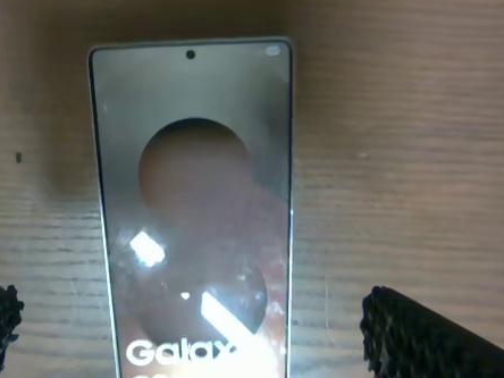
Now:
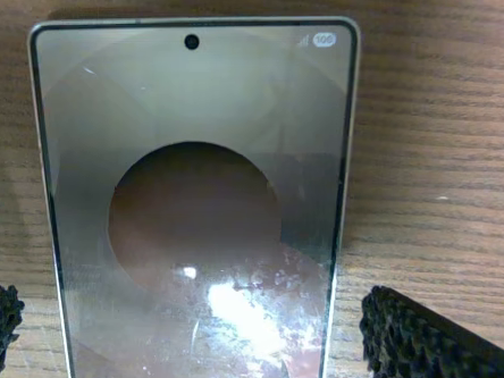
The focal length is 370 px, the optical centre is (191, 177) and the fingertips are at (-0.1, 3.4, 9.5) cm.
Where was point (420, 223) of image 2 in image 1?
[349, 174]
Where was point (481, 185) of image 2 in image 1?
[387, 146]
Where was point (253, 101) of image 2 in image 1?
[230, 90]
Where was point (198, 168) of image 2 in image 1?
[197, 136]
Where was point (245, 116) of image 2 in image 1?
[226, 99]
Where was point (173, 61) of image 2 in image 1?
[179, 67]
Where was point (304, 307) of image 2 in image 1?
[272, 230]
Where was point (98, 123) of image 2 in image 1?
[131, 108]
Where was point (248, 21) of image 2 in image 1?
[225, 41]
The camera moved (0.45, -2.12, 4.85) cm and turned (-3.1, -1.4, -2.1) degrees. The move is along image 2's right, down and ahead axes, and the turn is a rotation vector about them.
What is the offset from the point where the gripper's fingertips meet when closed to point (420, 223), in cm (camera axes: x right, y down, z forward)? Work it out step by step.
In image 1: (349, 174)
Lens distortion: small
With the camera's turn undone = (349, 174) rotated by (3.1, 1.4, 2.1) degrees = (360, 160)
Shift in y = 160 - 223 = -63 px
Pixels from centre = 160 - 177 = -17 px
Depth = (focal length · move down - pixels from centre · move ahead) / shift = (370 · (-2.12) - (-17) · 4.85) / (-63) = (-784.4 - (-82.45)) / (-63) = -701.95 / (-63) = 11.1 cm
Right of the camera = (x - centre x) · depth / focal length = (420 - 191) · 11.1 / 370 = 6.9 cm
Down from the camera = (y - centre y) · depth / focal length = (223 - 177) · 11.1 / 370 = 1.4 cm
From the fingertips = (right, down, depth) - fingertips = (6.9, 1.4, 11.1) - (-0.1, 3.4, 9.5) = (7.0, -2.0, 1.6) cm
Would closing now pinch that exact spot? no
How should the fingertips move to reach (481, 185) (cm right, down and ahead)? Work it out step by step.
In image 1: (387, 146)
Lens distortion: small
With the camera's turn undone = (387, 146) rotated by (3.1, 1.4, 2.1) degrees = (401, 133)
Shift in x = 401 - 481 = -80 px
Pixels from centre = 401 - 191 = 210 px
Depth = (focal length · move right - pixels from centre · move ahead) / shift = (370 · 0.45 - 210 · 4.85) / (-80) = (166.5 - 1018.5) / (-80) = -852 / (-80) = 10.7 cm
Right of the camera = (x - centre x) · depth / focal length = (481 - 191) · 10.7 / 370 = 8.4 cm
Down from the camera = (y - centre y) · depth / focal length = (185 - 177) · 10.7 / 370 = 0.2 cm
From the fingertips = (right, down, depth) - fingertips = (8.4, 0.2, 10.7) - (-0.1, 3.4, 9.5) = (8.5, -3.2, 1.2) cm
Would closing now pinch that exact spot? no
